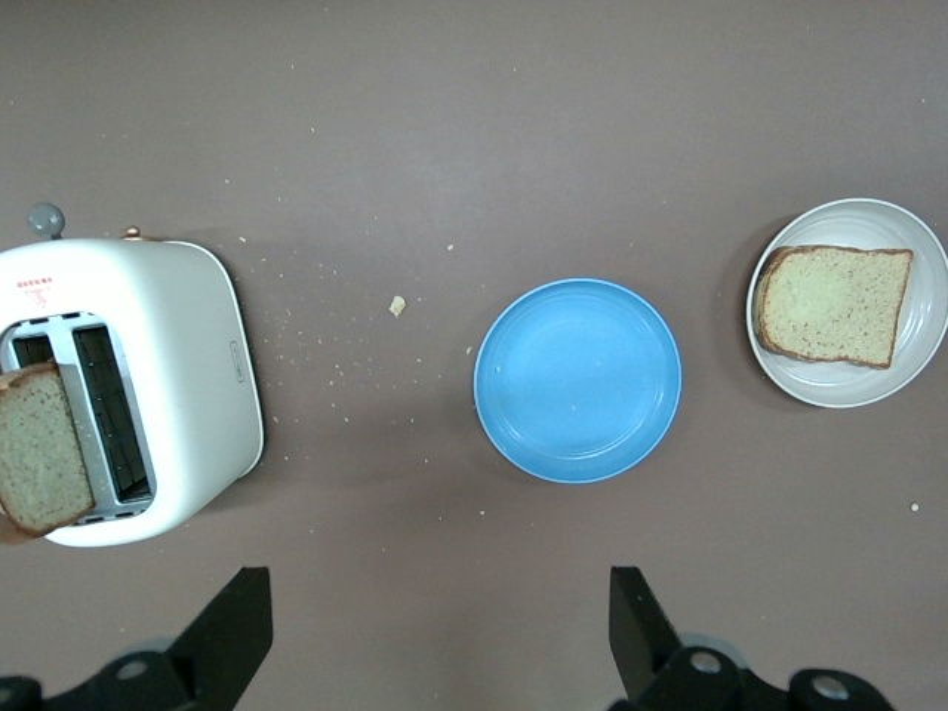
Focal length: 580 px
Which edge of the photo, right or left, is the white toaster farther from?
Answer: right
If the robot's rightward approach in the camera view was meant to end in line with the white toaster, which error did it make, overshot or stopped short?
Answer: overshot
